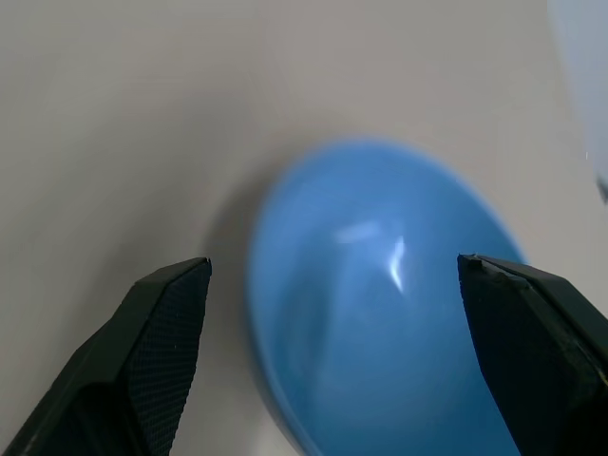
[request] what depth is point (237, 186) at
No need to be exact. Don't use digits.
[reply] One hundred eighty-one millimetres.
[request] what depth is point (484, 313) at
No need to be exact. Don't use digits.
[reply] Eighty-six millimetres.
[request] what depth is point (210, 224) at
No need to be exact. Don't use digits.
[reply] One hundred sixty-five millimetres.
